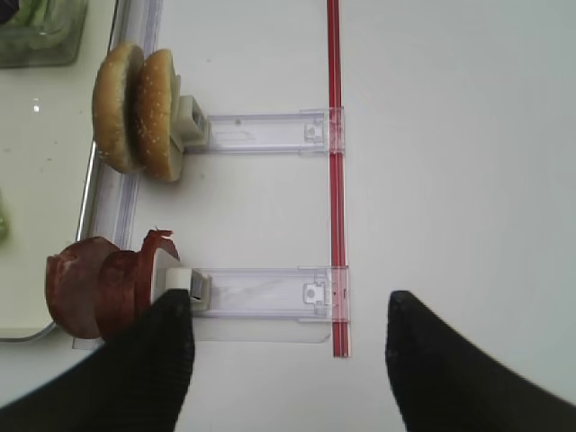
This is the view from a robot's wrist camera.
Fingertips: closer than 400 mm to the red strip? Yes.
